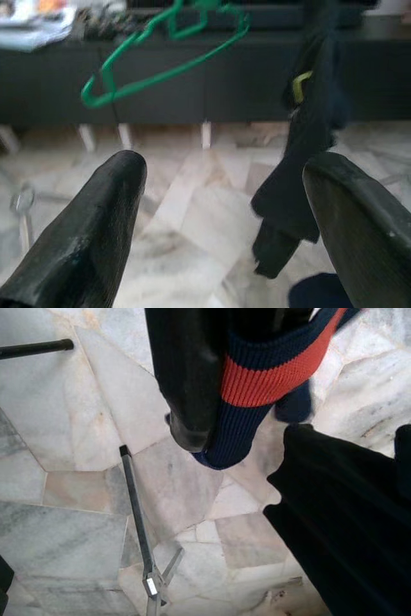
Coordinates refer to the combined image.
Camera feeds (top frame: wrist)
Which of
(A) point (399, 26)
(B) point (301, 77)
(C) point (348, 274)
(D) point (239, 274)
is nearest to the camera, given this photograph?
(C) point (348, 274)

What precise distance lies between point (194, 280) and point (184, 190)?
14.79 inches

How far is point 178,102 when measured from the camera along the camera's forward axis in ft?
3.33

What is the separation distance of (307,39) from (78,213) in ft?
1.32

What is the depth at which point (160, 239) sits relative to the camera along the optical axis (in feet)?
2.99

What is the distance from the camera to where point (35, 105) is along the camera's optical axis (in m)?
1.02

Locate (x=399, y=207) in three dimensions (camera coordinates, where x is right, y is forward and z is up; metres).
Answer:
(0.048, 0.065, -0.013)

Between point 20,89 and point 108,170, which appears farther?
point 20,89

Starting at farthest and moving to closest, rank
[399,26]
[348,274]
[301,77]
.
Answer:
1. [399,26]
2. [301,77]
3. [348,274]

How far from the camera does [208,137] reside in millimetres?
1244

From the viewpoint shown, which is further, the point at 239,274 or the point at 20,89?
the point at 20,89

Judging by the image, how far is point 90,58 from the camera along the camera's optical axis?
902mm

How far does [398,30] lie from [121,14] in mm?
1080

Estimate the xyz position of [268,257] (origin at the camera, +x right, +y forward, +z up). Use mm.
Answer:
(125, 537, -214)

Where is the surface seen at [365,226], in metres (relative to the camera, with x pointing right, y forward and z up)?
(0.040, 0.065, -0.018)

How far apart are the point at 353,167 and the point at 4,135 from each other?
1534 mm

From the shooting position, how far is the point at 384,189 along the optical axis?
72mm

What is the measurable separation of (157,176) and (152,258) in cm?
38.9

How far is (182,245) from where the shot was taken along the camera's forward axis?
0.89 meters

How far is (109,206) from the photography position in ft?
0.22

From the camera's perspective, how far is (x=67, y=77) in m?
0.95

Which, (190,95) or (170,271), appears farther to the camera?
(190,95)

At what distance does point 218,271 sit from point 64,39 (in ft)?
3.18
